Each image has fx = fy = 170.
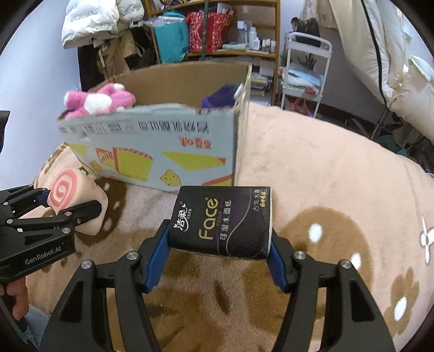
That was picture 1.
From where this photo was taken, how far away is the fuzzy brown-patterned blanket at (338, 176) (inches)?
7.6 inches
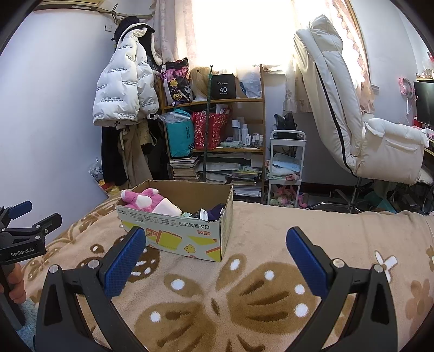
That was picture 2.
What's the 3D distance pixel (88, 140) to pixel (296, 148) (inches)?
61.8 inches
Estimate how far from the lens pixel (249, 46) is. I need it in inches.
34.7 inches
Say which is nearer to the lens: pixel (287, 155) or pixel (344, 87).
pixel (344, 87)
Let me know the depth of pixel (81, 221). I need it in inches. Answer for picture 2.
17.9 inches
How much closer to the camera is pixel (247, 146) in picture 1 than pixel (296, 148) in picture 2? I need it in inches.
31.4 inches
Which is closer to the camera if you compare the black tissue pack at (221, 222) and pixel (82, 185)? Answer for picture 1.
the black tissue pack at (221, 222)
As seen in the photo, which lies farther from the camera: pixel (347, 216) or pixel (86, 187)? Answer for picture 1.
pixel (347, 216)
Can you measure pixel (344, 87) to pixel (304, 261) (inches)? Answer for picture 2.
27.3 inches
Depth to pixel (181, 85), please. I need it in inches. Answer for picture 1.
8.6 inches
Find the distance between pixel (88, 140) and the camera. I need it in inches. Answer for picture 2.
40.6 inches
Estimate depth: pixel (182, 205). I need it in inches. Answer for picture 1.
4.3 inches
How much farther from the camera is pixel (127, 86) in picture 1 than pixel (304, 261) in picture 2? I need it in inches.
6.0 inches
